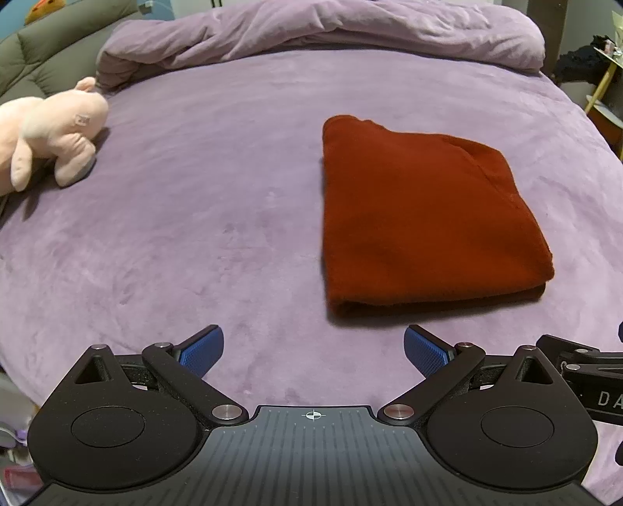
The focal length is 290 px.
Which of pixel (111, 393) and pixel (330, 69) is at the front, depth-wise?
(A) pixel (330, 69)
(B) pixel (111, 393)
(B) pixel (111, 393)
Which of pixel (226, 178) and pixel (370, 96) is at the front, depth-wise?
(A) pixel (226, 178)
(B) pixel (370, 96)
(A) pixel (226, 178)
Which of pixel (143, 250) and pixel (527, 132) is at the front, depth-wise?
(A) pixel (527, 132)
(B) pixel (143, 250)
(B) pixel (143, 250)
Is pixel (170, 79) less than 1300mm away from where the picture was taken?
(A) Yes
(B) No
(A) Yes
